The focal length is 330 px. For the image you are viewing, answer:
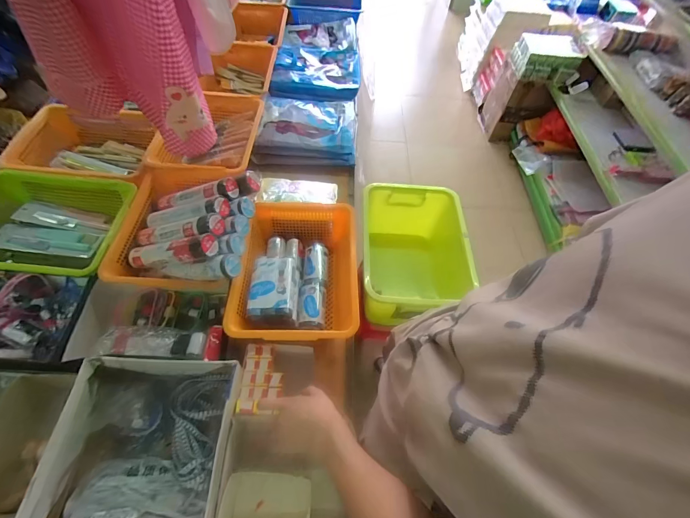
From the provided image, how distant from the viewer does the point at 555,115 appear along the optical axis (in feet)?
6.784

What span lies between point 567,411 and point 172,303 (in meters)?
0.794

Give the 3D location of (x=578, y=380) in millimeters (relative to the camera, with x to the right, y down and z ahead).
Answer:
(147, 76, 206)

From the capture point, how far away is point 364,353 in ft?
4.552

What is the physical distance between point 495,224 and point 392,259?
757mm

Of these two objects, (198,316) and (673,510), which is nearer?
(673,510)

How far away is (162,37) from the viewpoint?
54.3 centimetres

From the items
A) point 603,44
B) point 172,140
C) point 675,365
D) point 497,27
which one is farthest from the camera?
point 497,27

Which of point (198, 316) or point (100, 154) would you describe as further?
point (100, 154)

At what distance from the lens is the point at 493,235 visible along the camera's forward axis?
1.898m

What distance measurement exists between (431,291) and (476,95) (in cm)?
174.0

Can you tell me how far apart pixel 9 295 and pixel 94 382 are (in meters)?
0.293

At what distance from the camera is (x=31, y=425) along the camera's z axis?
0.639 metres

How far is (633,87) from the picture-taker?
1514mm

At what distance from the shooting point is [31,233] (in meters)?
0.819

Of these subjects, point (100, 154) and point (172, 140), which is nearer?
point (172, 140)

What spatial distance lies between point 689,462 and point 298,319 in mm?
672

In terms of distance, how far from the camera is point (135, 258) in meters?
0.770

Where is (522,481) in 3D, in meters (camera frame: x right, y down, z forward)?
(0.112, 0.140, 0.207)

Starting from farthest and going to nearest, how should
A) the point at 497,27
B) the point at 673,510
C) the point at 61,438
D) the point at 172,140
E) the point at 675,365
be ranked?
the point at 497,27
the point at 172,140
the point at 61,438
the point at 675,365
the point at 673,510

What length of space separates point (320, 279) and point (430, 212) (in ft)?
2.249

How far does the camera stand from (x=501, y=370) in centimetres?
27.4

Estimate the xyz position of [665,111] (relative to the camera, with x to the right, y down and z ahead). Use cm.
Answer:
(150.0, -68.9, 153.6)
